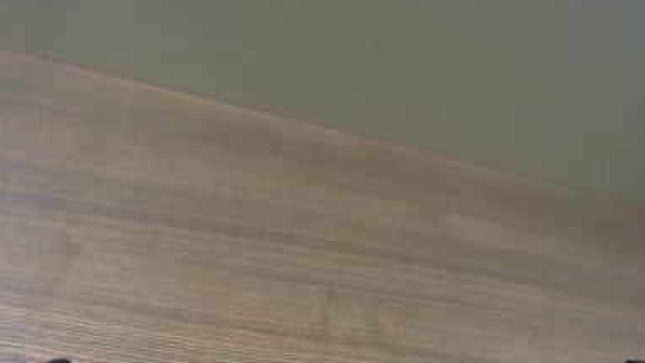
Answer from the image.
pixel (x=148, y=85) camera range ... 580 millimetres.
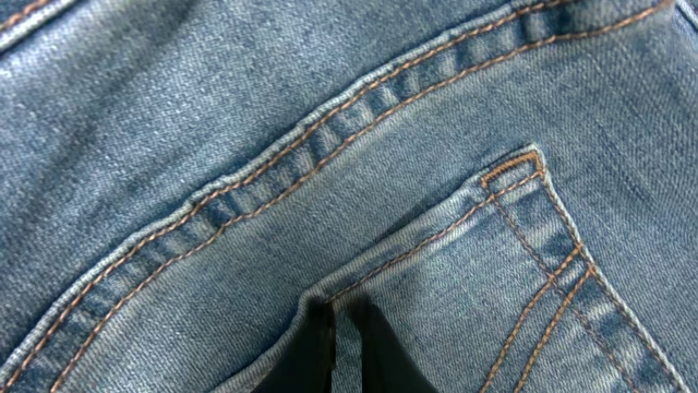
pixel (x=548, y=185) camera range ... 107 millimetres.
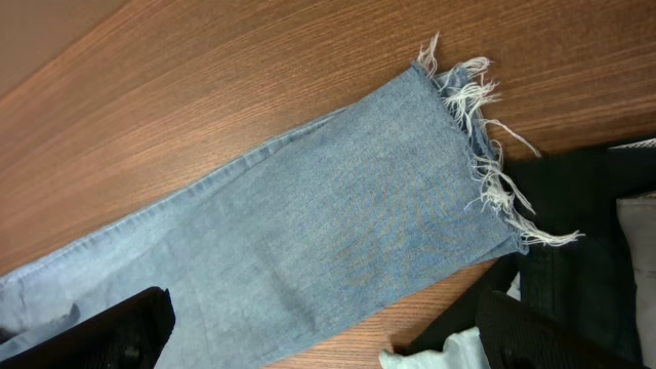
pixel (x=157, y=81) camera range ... 349 millimetres.
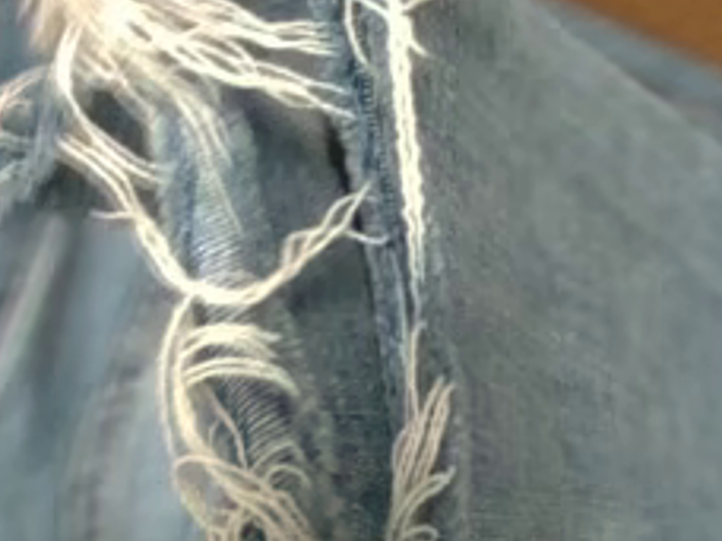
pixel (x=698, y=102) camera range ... 353 millimetres.
